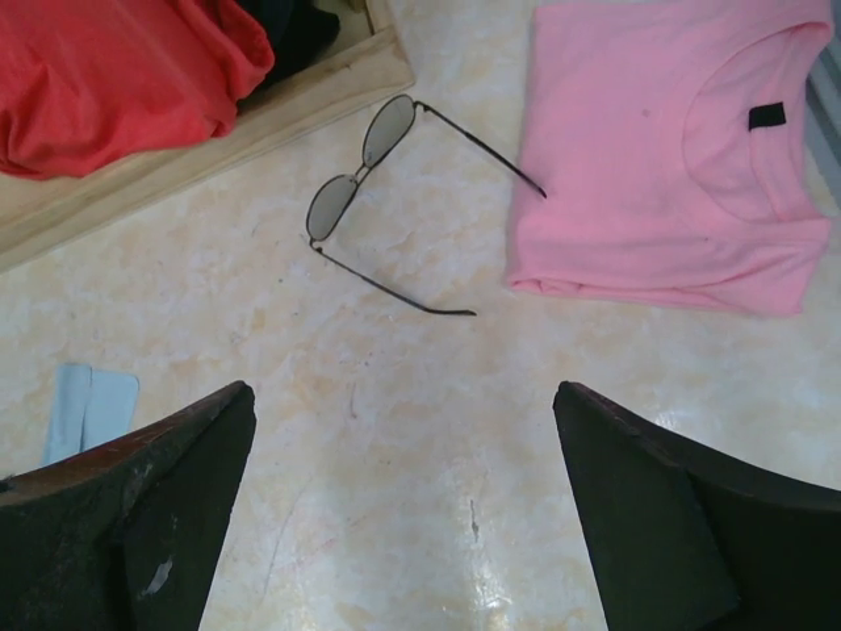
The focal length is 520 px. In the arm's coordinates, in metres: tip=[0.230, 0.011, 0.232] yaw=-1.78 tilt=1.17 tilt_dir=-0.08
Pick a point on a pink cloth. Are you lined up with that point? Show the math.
Pink cloth: pixel (676, 207)
Going straight down, the gripper lands at: (504, 433)
Gap right in the picture ≈ 0.123 m
Gap up in the picture ≈ 0.144 m
Picture right, in the arm's axes = (cos(yaw), sin(yaw)) = (cos(-1.78), sin(-1.78)) = (-0.208, -0.978)
Picture up, in the arm's axes = (-sin(yaw), cos(yaw)) = (0.978, -0.208)
Move = gap right × picture right + gap up × picture up = 0.123 × (-0.208, -0.978) + 0.144 × (0.978, -0.208) = (0.115, -0.150) m
Goal = tip + move = (0.230, 0.011) + (0.115, -0.150) = (0.345, -0.139) m
Distance to move = √(0.115² + (-0.150)²) = 0.189 m
Lined up (within 0.02 m)? 0.189 ≥ 0.02, so no
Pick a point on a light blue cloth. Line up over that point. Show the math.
Light blue cloth: pixel (95, 401)
Going straight down, the gripper lands at: (504, 433)
Gap right in the picture ≈ -0.365 m
Gap up in the picture ≈ 0.031 m
Picture right, in the arm's axes = (cos(yaw), sin(yaw)) = (cos(-1.78), sin(-1.78)) = (-0.208, -0.978)
Picture up, in the arm's axes = (-sin(yaw), cos(yaw)) = (0.978, -0.208)
Move = gap right × picture right + gap up × picture up = -0.365 × (-0.208, -0.978) + 0.031 × (0.978, -0.208) = (0.106, 0.351) m
Goal = tip + move = (0.230, 0.011) + (0.106, 0.351) = (0.336, 0.362) m
Distance to move = √(0.106² + 0.351²) = 0.367 m
Lined up before the move (within 0.02 m)? 0.367 ≥ 0.02, so no
